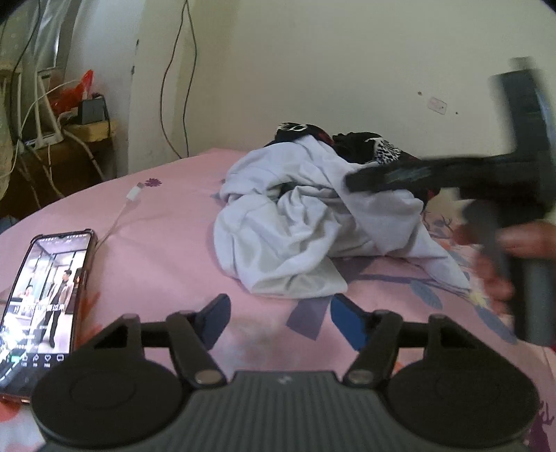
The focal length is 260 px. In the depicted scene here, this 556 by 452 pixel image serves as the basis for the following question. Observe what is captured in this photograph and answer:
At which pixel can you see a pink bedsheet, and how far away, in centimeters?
(166, 215), 27.7 centimeters

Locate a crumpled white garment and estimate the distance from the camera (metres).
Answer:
[298, 222], 0.229 metres

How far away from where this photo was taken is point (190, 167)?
422 millimetres

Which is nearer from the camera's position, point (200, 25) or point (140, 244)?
point (140, 244)

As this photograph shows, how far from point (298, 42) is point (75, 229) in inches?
19.44

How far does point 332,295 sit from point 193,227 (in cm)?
16.0

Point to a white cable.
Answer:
[134,193]

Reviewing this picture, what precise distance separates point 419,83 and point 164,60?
1.799 ft

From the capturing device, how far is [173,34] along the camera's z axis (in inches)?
16.85

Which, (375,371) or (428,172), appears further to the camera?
(428,172)

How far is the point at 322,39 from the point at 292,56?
71 millimetres

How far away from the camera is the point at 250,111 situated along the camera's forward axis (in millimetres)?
510

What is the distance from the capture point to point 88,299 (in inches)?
6.07

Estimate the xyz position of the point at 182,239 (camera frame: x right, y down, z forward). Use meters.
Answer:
(-0.101, 0.001, 0.245)

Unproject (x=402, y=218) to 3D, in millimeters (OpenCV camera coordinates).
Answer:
(129, -22, 265)

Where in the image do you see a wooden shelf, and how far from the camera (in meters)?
(90, 132), 0.390 meters

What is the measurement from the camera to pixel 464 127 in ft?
1.197

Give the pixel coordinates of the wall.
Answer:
[347, 62]

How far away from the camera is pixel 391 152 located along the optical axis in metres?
0.361

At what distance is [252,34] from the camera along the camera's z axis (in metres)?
0.426

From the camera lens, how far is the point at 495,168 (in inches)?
4.53

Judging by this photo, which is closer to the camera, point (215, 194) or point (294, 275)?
point (294, 275)

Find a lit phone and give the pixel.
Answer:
(45,298)
